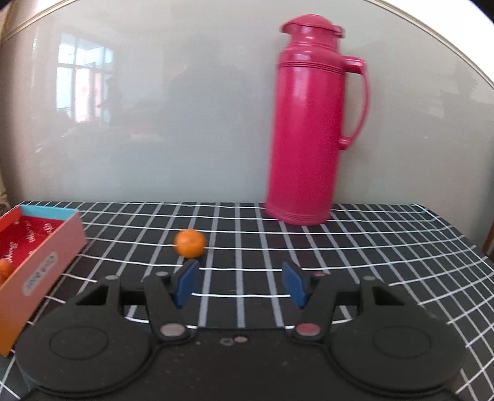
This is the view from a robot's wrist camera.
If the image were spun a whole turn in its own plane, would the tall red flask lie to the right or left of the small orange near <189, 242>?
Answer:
right
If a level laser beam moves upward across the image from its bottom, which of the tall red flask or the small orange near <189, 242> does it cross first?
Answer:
the small orange
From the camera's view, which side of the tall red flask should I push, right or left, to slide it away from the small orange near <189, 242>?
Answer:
left
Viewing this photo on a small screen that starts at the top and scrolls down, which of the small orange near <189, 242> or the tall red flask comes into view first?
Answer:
the tall red flask
